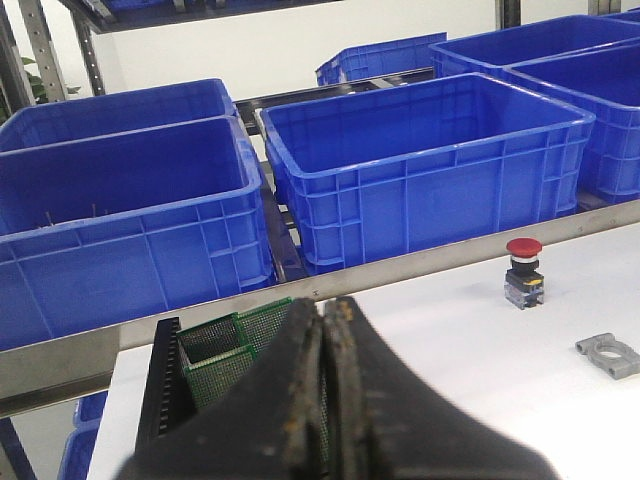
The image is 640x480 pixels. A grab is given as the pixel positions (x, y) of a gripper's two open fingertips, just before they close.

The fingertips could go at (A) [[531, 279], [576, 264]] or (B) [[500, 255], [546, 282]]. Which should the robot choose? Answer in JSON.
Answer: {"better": "B", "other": "slips"}

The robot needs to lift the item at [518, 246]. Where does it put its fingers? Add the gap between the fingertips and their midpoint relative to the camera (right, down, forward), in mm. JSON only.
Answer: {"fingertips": [[497, 267], [551, 269]], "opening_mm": 58, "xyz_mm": [239, 59, 580]}

